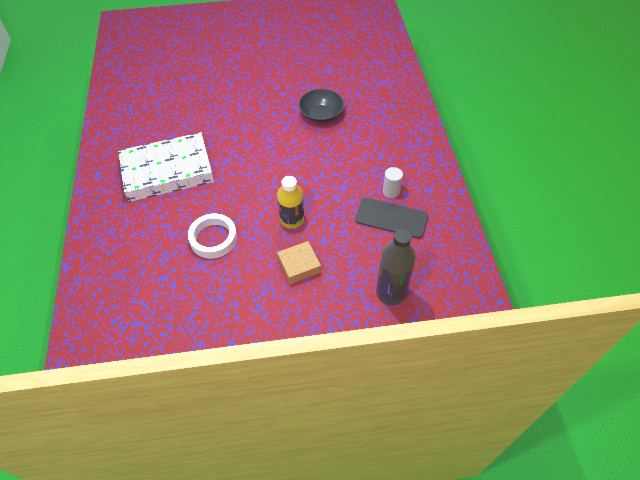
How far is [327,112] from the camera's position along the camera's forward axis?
1.407 meters

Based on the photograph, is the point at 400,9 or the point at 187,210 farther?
the point at 400,9

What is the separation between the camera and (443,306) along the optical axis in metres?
1.088

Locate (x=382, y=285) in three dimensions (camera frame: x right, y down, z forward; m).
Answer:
(0.120, 0.087, 1.049)

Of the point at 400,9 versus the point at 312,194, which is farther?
the point at 400,9

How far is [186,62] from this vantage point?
1.534 metres

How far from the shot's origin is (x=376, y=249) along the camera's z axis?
1.167 m

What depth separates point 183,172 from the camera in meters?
1.252

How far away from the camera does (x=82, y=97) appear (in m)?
2.358

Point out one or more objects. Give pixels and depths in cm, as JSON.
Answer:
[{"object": "cylinder", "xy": [392, 182], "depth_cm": 120.3}, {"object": "book", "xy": [164, 167], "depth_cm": 126.1}]

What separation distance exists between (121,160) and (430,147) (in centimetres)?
73.8

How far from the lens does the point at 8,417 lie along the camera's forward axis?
0.686 meters

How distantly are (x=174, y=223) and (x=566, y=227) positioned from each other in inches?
55.31

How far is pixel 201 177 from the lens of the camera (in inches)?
49.41

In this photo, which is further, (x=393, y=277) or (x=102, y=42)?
(x=102, y=42)

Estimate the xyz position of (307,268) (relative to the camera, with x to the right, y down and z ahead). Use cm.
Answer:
(-2.5, 5.8, 110.8)

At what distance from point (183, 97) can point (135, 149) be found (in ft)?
0.780

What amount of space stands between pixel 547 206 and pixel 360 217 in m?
1.087
